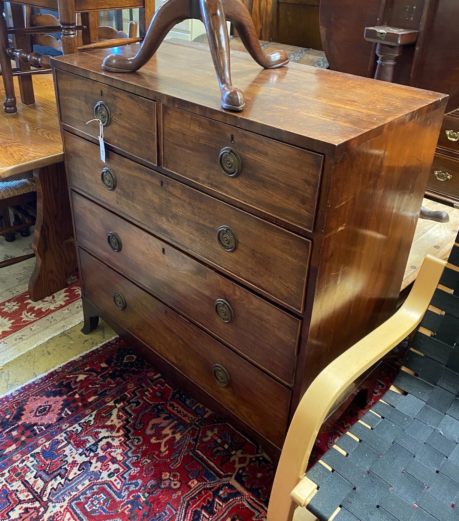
[request] How far away from the viewer does the mahogany chest of drawers seen at (243,216) sit?
a. 195 centimeters
b. 379 centimeters
[reply] a
[request] How far does the spot at (65,375) lie from the point of view of this shot?
a. 267 centimeters
b. 579 centimeters
[reply] a
[request] Estimate how far from the lens the spot at (159,340) is.
a. 247 centimeters
b. 405 centimeters
[reply] a
[request] Estimate the distance from the camera to the spot at (76,336).
a. 180 centimeters
b. 71 centimeters
c. 287 centimeters
d. 113 centimeters
[reply] c
[request] Could you check if the spot at (415,56) is closer to the camera than 600 centimeters?
a. Yes
b. No
[reply] a
[request] What's the distance between the spot at (65,375) and the mahogany chest of drawers seen at (243,216)?
a. 107 centimeters
b. 72 centimeters
[reply] a
